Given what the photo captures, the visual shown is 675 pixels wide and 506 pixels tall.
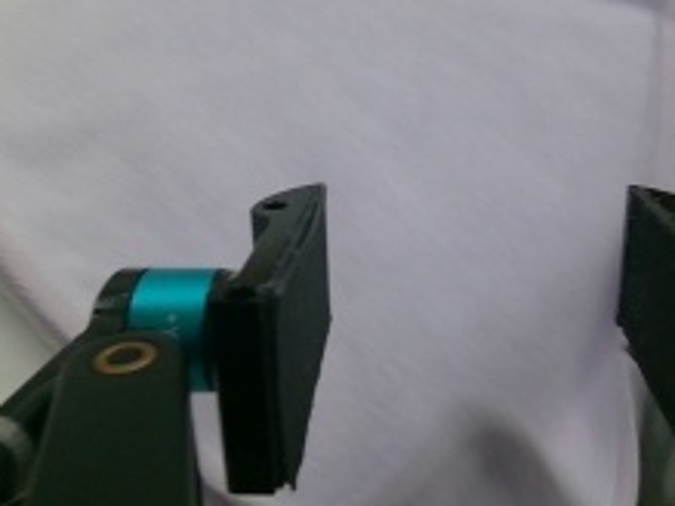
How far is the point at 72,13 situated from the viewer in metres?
0.219

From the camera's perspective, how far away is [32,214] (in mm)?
166

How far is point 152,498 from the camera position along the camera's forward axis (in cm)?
5.2

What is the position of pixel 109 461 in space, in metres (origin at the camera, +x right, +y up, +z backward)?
(-0.017, -0.016, -0.055)

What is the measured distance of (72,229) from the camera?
168mm

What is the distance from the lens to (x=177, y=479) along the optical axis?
5.4 cm

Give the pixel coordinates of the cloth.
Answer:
[223, 23]

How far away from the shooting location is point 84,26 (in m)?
0.216

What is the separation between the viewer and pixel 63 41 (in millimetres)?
210

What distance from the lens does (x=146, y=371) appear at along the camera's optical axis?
6.6cm

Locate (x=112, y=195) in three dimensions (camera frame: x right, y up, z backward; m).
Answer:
(-0.052, 0.014, -0.163)
